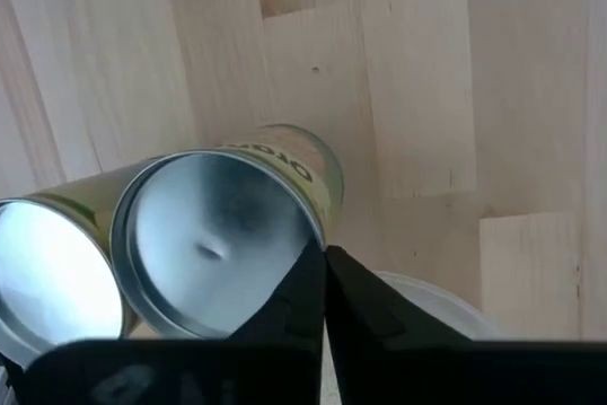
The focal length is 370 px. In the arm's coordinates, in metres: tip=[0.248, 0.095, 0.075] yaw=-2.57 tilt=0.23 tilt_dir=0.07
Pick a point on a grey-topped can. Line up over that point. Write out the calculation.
Grey-topped can: at (213, 241)
Where the gripper would land: (346, 196)
Gap right in the image ≈ -0.034 m
Gap up in the image ≈ 0.006 m (as if seen from straight overhead; perspective puts the point's pixel below the landing spot)
Image right, in the arm's axes = (cos(yaw), sin(yaw)) = (cos(-2.57), sin(-2.57)) = (-0.841, -0.541)
Image up, in the arm's axes = (-sin(yaw), cos(yaw)) = (0.541, -0.841)
Move = gap right · image right + gap up · image up = -0.034 · (-0.841, -0.541) + 0.006 · (0.541, -0.841) = (0.032, 0.013) m
New position = tip + move = (0.248, 0.095) + (0.032, 0.013) = (0.280, 0.108) m
Distance to move = √(0.032² + 0.013²) = 0.035 m
Already lined up (within 0.02 m)? 0.035 ≥ 0.02, so no
